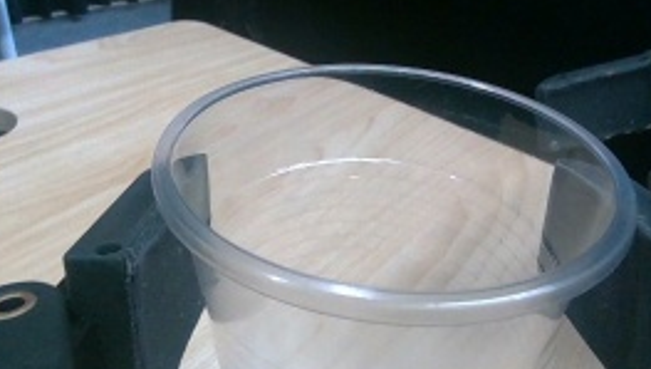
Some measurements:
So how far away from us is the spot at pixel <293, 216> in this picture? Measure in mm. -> Roughly 105 mm
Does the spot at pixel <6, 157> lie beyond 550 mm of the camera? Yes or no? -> No
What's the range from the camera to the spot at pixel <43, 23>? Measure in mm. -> Roughly 1996 mm
